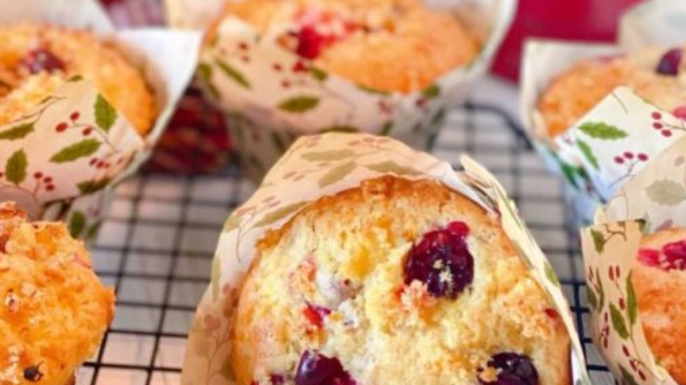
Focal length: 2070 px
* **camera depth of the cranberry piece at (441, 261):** 18 inches
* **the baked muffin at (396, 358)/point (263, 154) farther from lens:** point (263, 154)
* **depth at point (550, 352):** 18 inches
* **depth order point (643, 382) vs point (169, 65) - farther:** point (169, 65)
